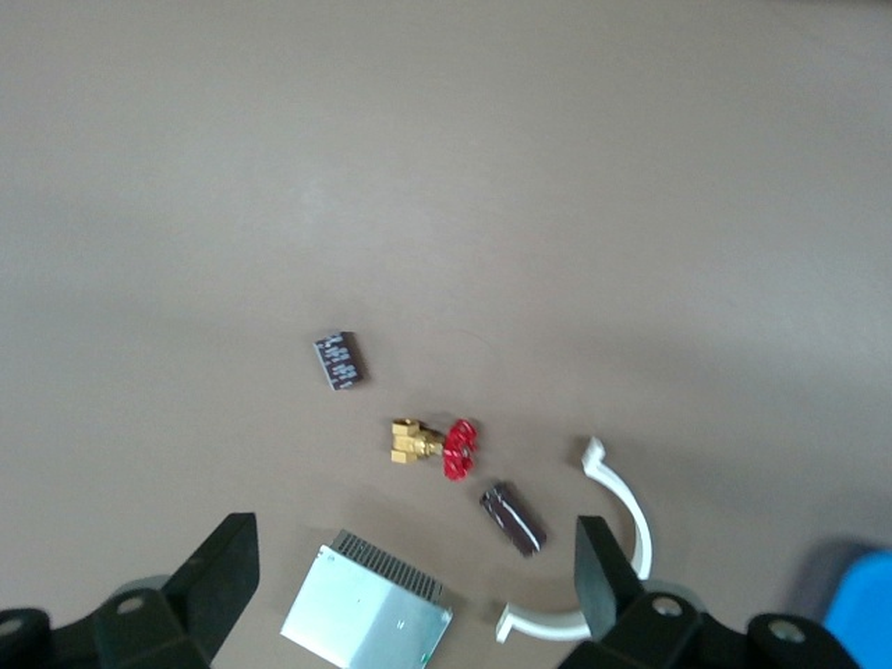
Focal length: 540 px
Q1. Which way to the brass valve @ (416, 442) from the tool tip, left or right?
A1. Left.

Q2. how much further does the gripper need to advance to be level with the brass valve @ (416, 442)
A2. 29.9 cm.

